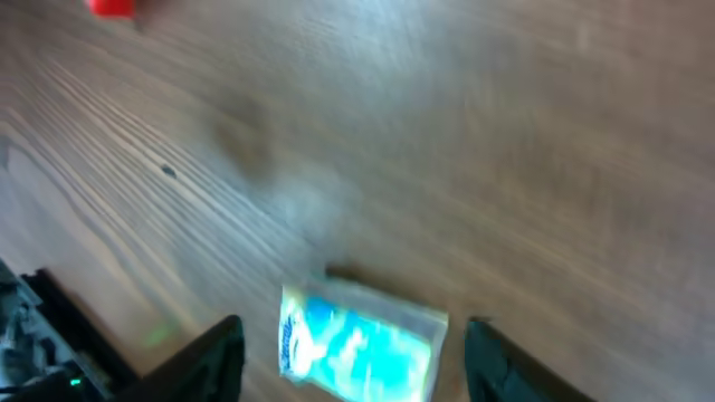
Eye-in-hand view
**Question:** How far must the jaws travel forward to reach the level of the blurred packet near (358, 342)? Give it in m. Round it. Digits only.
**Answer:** 0.04

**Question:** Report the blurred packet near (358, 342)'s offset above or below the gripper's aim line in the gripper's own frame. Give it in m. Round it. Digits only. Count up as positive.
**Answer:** -0.04

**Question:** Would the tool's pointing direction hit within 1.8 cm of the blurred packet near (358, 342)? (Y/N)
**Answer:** N.

